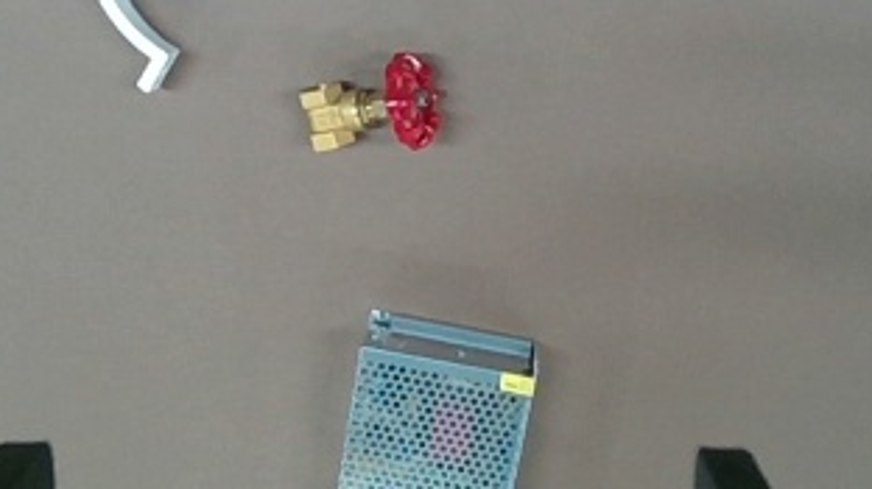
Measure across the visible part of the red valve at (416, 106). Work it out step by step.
Actual size ≈ 5.0 cm
Edges: (399, 53), (429, 143)
Size in the image = √((429 - 399)² + (143 - 53)²) = 95 px
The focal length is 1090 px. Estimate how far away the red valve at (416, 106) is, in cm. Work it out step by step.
Depth = focal length · actual size / size in the image = 1090 · 5.0 / 95 = 57.4 cm
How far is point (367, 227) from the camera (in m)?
0.626
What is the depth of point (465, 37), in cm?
60.1
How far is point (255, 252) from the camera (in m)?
0.633
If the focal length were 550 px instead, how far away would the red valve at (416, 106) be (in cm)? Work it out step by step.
Depth = focal length · actual size / size in the image = 550 · 5.0 / 95 = 28.9 cm
